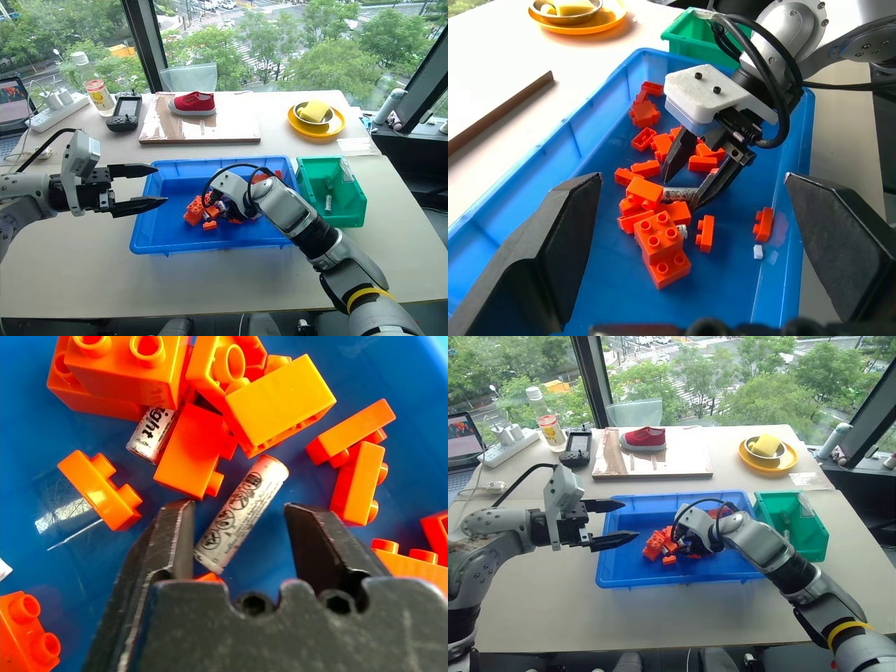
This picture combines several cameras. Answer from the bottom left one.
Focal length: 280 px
Estimate the slim silver battery at pixel (x=242, y=513)'s real width, not how big it looks in the image.
0.5 inches
From this vantage point, how far off is the slim silver battery at pixel (x=242, y=513)?
4.0 inches
Actual length of the slim silver battery at pixel (x=242, y=513), please.
1.9 inches
